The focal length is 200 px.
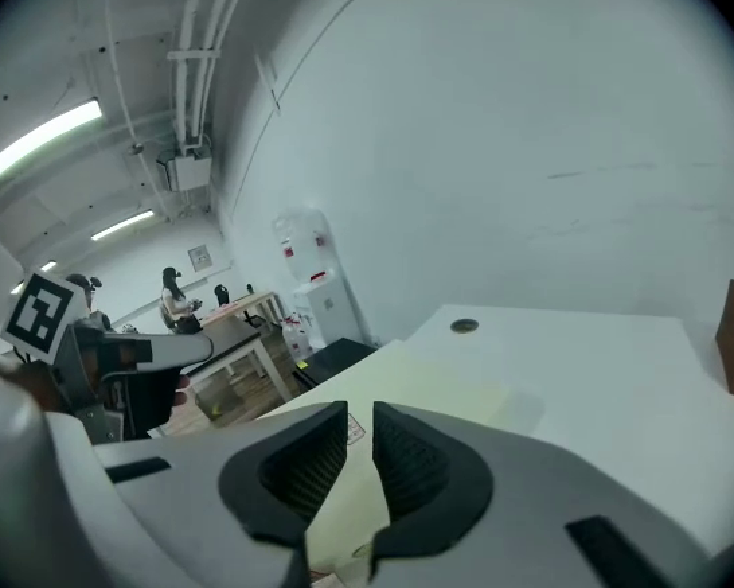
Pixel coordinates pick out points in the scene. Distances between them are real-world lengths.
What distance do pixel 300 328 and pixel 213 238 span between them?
13.621 feet

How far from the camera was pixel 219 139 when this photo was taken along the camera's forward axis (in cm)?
204.2

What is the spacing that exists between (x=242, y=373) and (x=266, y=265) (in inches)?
54.12

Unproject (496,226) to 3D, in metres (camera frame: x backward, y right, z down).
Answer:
(-0.589, 0.422, -0.220)

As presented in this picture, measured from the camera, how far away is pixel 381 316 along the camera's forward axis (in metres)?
1.21

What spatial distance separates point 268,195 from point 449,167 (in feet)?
5.29

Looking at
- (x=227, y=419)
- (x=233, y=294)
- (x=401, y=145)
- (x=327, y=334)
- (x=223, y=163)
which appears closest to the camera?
(x=401, y=145)

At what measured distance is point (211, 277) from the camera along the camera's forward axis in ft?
13.30

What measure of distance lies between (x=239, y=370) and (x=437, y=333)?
2.59m

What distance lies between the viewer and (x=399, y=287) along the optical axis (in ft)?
3.32

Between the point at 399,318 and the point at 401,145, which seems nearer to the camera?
the point at 401,145

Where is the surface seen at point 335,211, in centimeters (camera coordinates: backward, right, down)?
(-111.0, -17.7, -47.0)

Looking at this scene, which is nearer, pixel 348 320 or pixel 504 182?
pixel 504 182

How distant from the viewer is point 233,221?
112.10 inches

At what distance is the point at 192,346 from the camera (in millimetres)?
142

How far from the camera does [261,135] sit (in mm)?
1316

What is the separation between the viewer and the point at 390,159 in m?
0.74

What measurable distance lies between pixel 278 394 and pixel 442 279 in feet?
5.64

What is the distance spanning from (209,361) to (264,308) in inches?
107.05

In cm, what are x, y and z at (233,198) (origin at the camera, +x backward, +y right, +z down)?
(-243.9, -190.1, -139.1)

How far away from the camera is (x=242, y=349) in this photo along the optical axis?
904 mm

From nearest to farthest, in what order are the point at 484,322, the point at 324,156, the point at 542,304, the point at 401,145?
1. the point at 484,322
2. the point at 542,304
3. the point at 401,145
4. the point at 324,156

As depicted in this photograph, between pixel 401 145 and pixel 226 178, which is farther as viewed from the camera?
pixel 226 178
